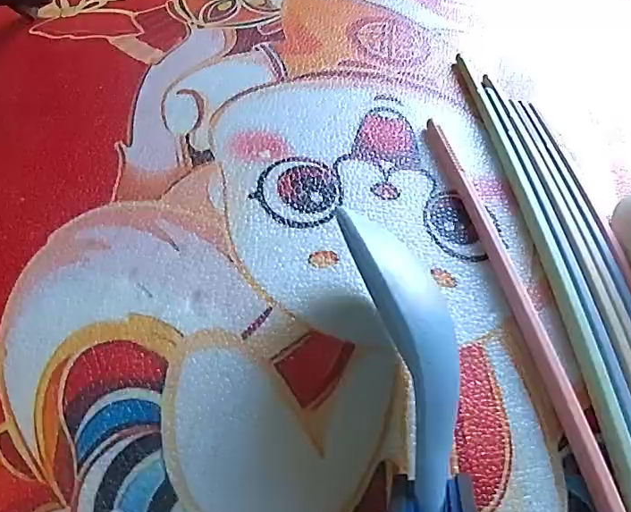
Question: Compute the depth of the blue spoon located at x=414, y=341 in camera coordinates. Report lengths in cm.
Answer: 10.9 cm.

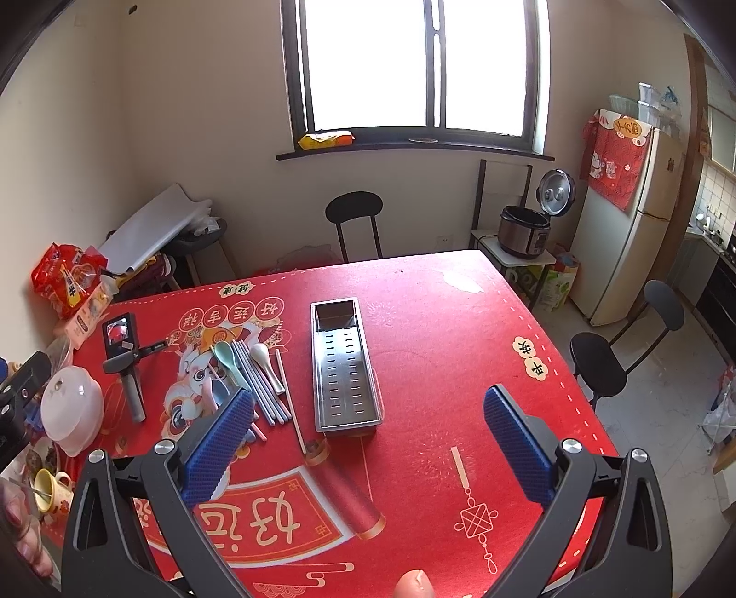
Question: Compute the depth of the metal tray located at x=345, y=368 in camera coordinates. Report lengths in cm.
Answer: 51.5 cm.

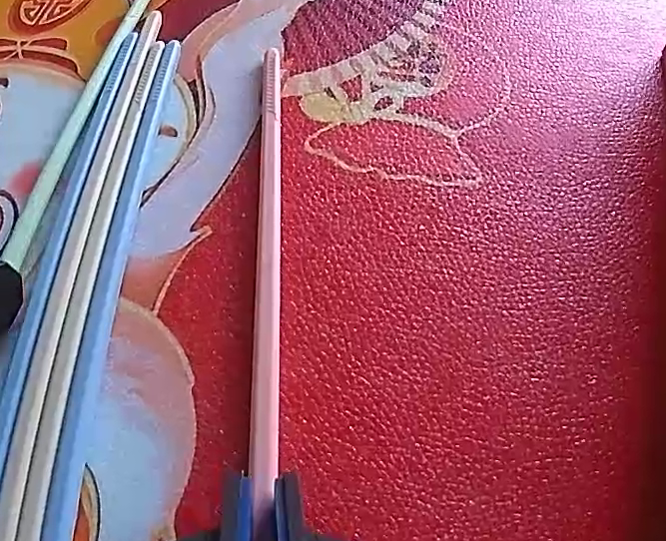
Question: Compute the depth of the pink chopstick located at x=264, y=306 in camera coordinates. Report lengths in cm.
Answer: 14.9 cm.

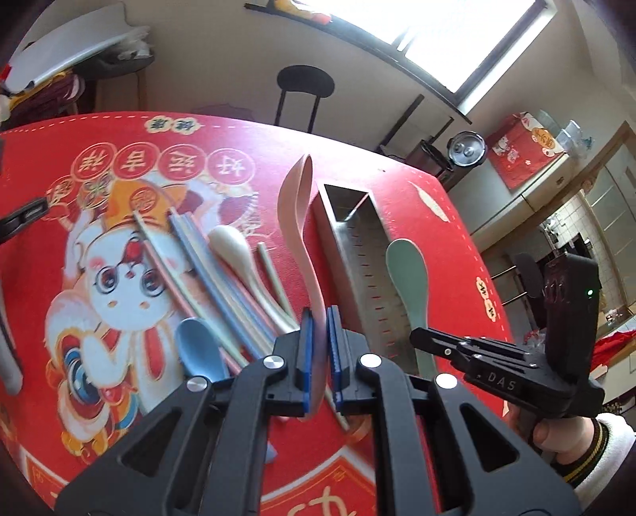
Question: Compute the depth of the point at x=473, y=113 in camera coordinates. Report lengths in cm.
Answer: 127.2 cm.

